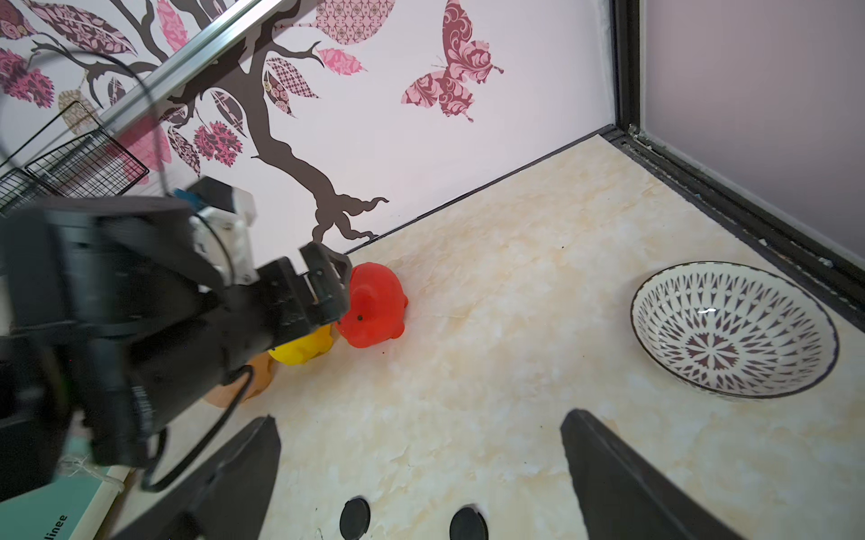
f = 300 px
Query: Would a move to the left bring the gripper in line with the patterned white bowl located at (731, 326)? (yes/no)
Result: No
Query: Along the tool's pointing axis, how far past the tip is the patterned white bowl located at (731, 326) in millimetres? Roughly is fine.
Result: 157mm
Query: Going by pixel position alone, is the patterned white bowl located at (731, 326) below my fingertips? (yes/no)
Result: No
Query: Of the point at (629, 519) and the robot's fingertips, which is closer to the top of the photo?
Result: The robot's fingertips
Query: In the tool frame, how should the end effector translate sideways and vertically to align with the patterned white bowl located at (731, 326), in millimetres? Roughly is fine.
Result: Right by 276mm and down by 83mm
